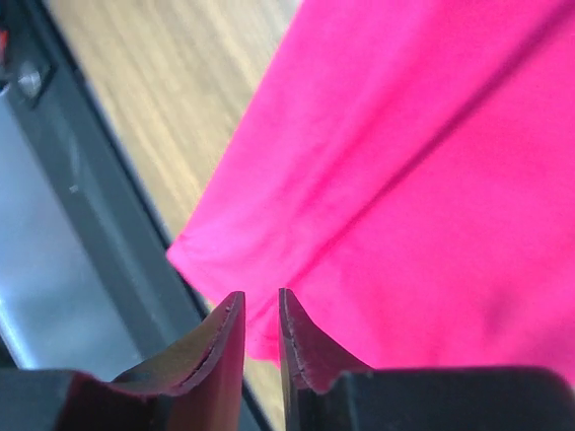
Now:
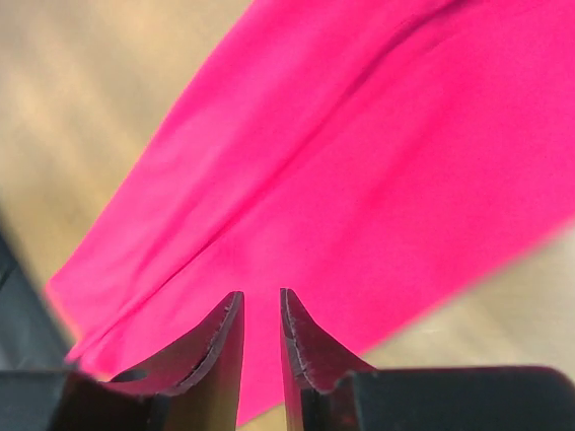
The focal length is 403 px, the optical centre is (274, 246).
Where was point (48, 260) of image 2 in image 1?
[116, 43]
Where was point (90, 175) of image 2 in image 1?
out of view
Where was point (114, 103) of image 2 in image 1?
out of view
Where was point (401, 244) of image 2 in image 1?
out of view
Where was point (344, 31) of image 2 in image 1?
out of view
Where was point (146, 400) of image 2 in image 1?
on the gripper
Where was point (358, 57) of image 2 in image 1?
out of view
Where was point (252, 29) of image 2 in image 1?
out of view
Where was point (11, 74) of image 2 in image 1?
out of view
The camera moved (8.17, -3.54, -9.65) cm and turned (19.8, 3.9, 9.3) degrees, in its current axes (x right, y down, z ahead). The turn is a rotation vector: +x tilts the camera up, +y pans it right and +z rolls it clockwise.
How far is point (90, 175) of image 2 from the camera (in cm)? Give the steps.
Match in image 1: out of view, so can't triangulate
Depth ≈ 35.2 cm
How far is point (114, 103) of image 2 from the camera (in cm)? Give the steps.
Match in image 1: out of view, so can't triangulate
Depth ≈ 32.4 cm
